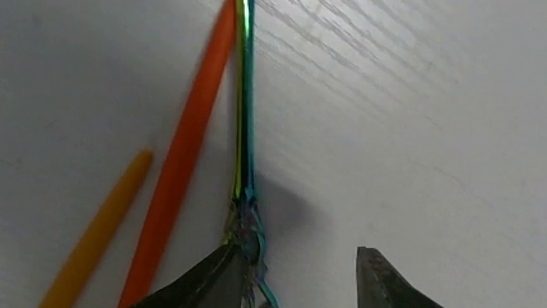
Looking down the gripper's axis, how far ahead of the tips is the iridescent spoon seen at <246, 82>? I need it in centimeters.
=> ~3.7 cm
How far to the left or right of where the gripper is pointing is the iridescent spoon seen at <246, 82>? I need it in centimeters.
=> Left by 1.5 cm
